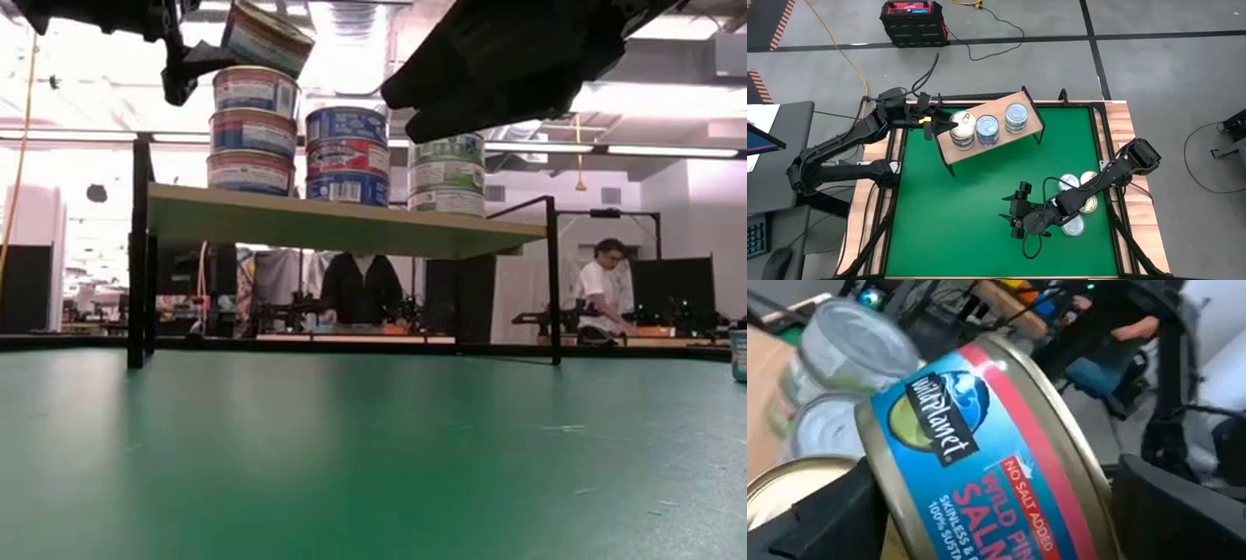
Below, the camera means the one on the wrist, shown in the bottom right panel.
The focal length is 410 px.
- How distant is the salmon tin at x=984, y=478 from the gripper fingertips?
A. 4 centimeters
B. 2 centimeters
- B
